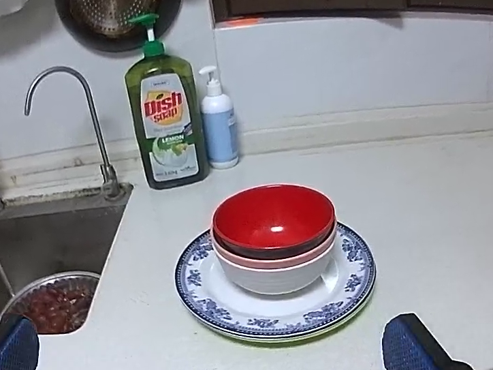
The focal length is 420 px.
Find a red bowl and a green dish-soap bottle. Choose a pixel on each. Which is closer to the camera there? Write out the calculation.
Red bowl: at (277, 221), depth ≈ 43.0 cm
Green dish-soap bottle: at (160, 83), depth ≈ 60.6 cm
Compare the depths: 43.0 < 60.6
Closer to the camera: red bowl
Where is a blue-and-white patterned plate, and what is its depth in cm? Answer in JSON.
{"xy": [240, 313], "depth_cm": 37.8}
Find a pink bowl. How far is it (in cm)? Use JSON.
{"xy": [228, 255], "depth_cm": 37.1}
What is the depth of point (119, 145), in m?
0.77
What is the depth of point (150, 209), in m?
0.63
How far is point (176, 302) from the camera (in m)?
0.43
